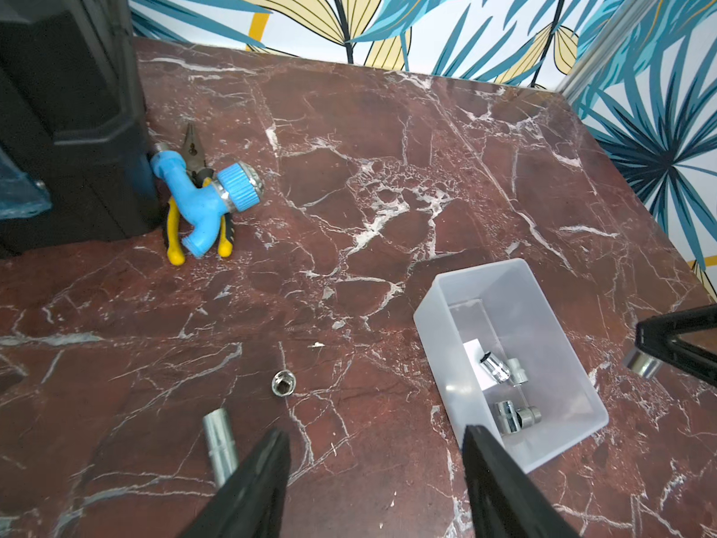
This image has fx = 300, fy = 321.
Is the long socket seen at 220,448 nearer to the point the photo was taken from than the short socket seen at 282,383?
yep

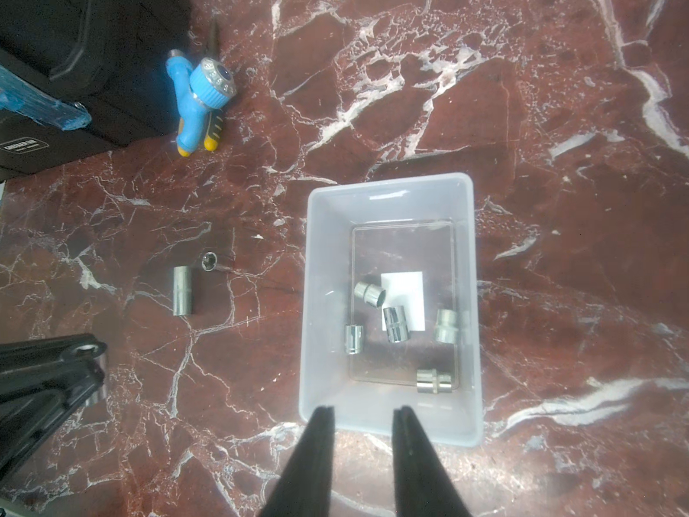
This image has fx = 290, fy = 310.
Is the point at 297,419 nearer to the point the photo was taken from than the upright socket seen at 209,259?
yep

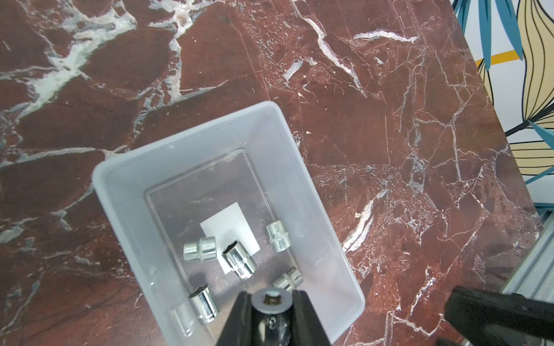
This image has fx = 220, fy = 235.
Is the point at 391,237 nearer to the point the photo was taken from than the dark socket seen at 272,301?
nope

